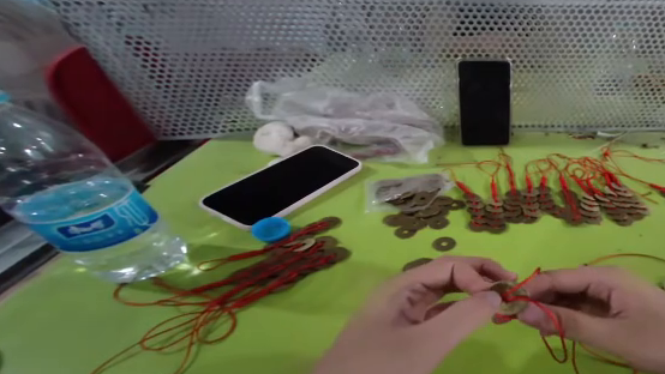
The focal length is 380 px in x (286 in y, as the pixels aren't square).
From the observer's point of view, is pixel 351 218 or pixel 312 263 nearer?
pixel 312 263

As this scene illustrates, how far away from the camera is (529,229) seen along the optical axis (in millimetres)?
363

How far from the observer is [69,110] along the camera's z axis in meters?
1.683

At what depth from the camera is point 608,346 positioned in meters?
0.154

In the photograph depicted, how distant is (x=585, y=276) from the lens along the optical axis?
0.181 m

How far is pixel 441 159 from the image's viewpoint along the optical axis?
52.5cm

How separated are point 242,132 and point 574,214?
0.548 metres

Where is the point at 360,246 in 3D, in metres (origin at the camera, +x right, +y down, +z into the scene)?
(0.027, 0.078, 0.408)

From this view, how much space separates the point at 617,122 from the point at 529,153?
20.8cm

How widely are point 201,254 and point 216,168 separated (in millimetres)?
184

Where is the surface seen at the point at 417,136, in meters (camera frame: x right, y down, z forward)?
(0.104, -0.089, 0.513)

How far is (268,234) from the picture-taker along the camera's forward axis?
0.454 metres

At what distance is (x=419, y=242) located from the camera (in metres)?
0.392

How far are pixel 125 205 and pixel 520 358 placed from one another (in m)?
0.341

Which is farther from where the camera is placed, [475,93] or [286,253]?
[475,93]

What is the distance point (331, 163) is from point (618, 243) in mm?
431

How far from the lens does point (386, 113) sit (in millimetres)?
553

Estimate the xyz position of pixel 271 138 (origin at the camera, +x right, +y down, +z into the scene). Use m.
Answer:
(-0.073, -0.087, 0.582)

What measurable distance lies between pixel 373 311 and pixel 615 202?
33.5cm

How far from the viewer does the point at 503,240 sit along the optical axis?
0.361m
